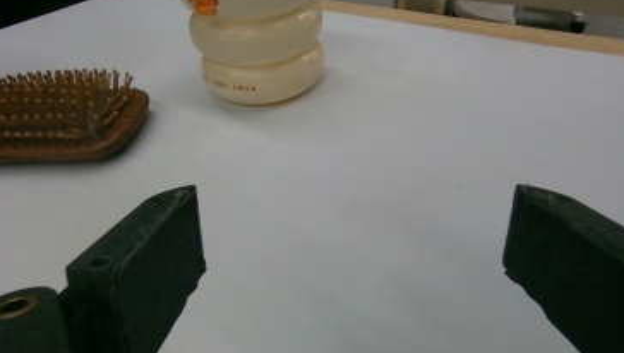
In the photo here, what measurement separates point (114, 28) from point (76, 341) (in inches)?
19.66

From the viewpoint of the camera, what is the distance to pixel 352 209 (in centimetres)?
20.5

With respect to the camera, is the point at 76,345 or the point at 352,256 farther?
the point at 352,256

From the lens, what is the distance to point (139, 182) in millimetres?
239

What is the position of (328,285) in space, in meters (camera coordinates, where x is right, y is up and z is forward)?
(0.008, -0.050, 0.172)

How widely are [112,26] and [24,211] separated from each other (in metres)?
0.328

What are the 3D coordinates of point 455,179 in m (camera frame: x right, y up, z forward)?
(0.084, -0.002, 0.216)

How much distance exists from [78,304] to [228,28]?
22.6cm

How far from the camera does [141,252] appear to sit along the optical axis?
70mm

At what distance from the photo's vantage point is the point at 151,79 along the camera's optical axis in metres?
0.349

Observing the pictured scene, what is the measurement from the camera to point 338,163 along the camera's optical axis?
0.774ft

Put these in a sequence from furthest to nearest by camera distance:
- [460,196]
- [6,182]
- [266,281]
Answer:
1. [6,182]
2. [460,196]
3. [266,281]

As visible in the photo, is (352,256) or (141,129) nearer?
(352,256)

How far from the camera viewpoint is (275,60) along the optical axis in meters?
0.271

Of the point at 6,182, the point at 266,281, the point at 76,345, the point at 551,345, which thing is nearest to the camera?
the point at 76,345

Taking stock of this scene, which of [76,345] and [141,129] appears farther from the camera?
[141,129]

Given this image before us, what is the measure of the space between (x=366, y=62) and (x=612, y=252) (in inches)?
11.66

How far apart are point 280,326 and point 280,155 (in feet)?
0.387

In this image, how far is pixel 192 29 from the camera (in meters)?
0.274

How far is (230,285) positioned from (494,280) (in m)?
0.122

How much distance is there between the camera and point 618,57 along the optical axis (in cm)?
31.1

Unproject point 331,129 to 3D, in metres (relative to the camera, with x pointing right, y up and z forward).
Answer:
(0.014, 0.033, 0.265)

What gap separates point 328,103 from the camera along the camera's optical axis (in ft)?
0.957
